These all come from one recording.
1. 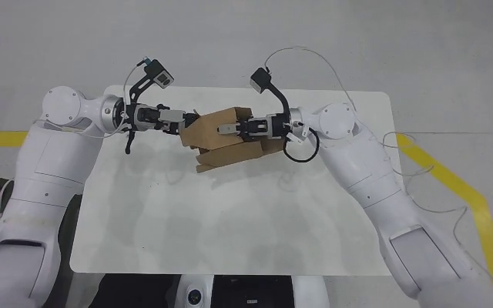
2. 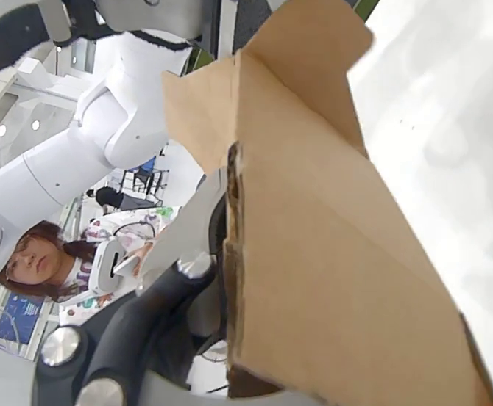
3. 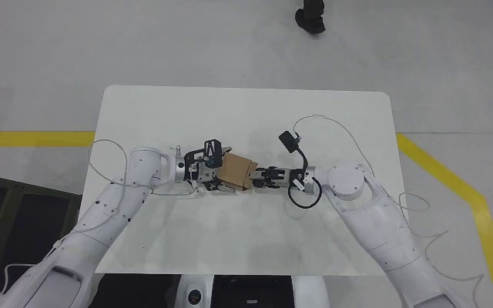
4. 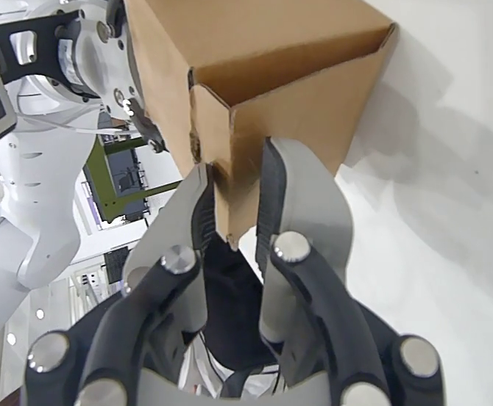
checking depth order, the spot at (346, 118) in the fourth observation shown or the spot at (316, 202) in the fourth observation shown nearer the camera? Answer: The spot at (316, 202) in the fourth observation shown is nearer the lens.
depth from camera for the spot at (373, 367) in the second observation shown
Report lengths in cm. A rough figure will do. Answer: Its depth is about 7 cm.
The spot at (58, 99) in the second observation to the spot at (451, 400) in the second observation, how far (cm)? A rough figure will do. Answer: Looks like 569 cm.
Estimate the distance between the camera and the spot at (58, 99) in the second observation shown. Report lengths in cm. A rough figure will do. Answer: I'd estimate 480 cm.
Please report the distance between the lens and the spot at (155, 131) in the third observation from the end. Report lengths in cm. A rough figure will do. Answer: It's roughly 41 cm from the lens.
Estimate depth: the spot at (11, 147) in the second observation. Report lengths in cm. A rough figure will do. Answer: Close to 466 cm.
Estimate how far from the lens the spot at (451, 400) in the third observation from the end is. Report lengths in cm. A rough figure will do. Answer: I'd estimate 7 cm.
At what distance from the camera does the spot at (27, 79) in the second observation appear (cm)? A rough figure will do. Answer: 457 cm.
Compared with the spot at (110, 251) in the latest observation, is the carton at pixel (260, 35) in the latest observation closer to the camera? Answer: yep
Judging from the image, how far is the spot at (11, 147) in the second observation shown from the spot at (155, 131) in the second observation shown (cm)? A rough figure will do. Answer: I get 531 cm.
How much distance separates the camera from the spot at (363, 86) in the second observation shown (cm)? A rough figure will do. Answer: About 44 cm.
